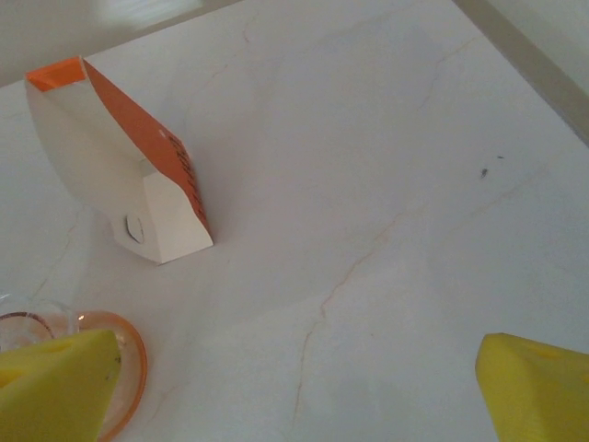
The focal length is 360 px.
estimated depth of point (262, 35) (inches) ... 17
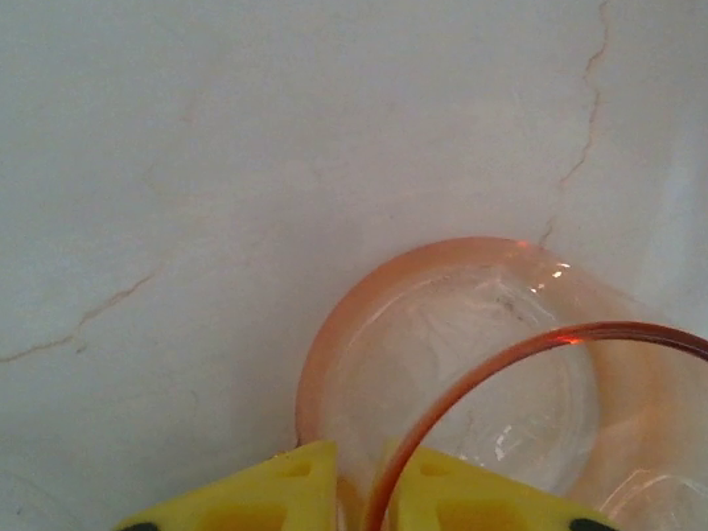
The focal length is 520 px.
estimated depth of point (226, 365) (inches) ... 6
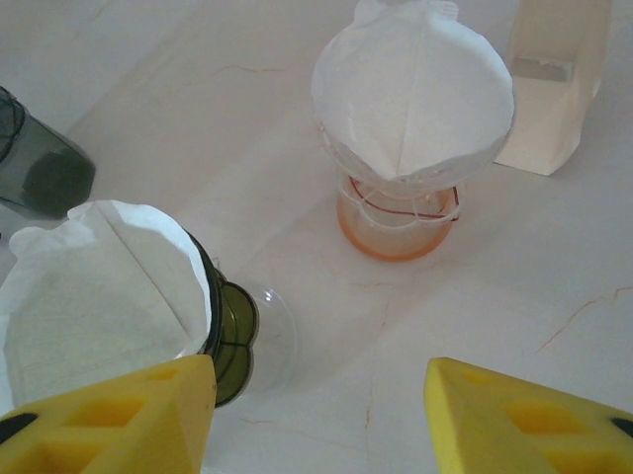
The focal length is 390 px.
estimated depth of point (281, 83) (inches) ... 17
